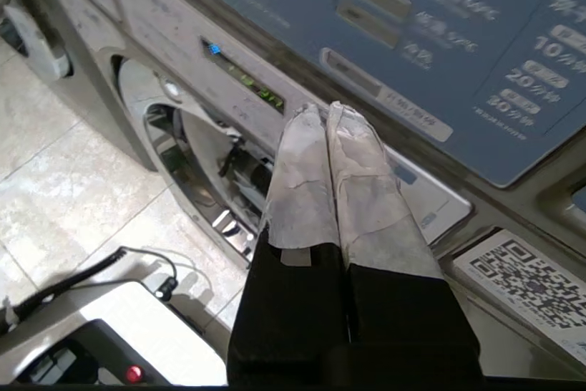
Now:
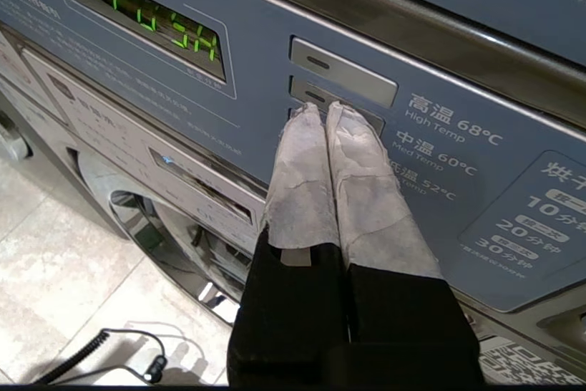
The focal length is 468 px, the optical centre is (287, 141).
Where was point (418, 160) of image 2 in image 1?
[448, 9]
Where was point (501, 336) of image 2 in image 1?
[497, 231]
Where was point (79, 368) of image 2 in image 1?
[97, 278]
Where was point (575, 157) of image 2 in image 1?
out of view
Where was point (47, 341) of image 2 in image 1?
[69, 253]
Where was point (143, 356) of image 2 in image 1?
[156, 277]
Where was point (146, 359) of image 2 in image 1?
[158, 280]
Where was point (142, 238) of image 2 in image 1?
[167, 159]
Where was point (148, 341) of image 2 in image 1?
[161, 266]
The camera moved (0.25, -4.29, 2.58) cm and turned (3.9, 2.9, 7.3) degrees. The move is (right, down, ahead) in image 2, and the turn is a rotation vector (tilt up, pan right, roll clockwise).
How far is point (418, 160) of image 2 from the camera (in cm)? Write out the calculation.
In image 1: (448, 9)
Lens distortion: small
Corrected for the turn = (448, 9) rotated by (-3.9, -2.9, -7.3) degrees = (404, 27)
Parallax in y = 27 - 160 = -133 px
Pixels from centre = 27 - 141 = -114 px
Depth = (focal length · move down - pixels from centre · move ahead) / parallax = (468 · (-4.29) - (-114) · 2.58) / (-133) = (-2007.72 - (-294.12)) / (-133) = -1713.6 / (-133) = 12.9 cm
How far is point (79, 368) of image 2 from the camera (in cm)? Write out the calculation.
In image 1: (97, 278)
Lens distortion: small
Corrected for the turn = (97, 278) rotated by (-3.9, -2.9, -7.3) degrees = (86, 343)
Parallax in y = 343 - 368 = -25 px
Pixels from centre = 343 - 141 = 202 px
Depth = (focal length · move down - pixels from centre · move ahead) / parallax = (468 · (-4.29) - 202 · 2.58) / (-25) = (-2007.72 - 521.16) / (-25) = -2528.88 / (-25) = 101.2 cm
